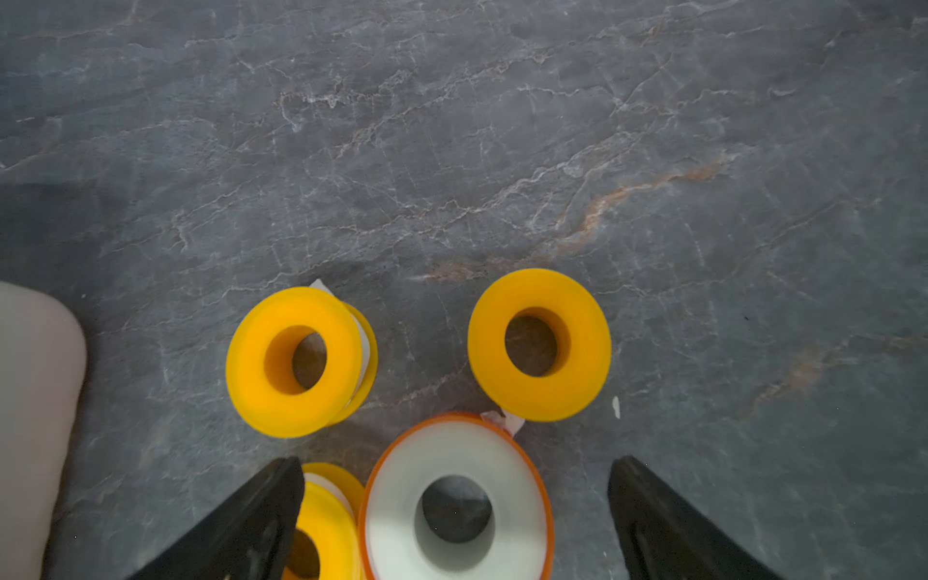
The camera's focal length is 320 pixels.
My fingers reach the white-faced orange roll near (x=454, y=502) once I move 0.001 m to the left, 0.056 m down and 0.027 m forward.
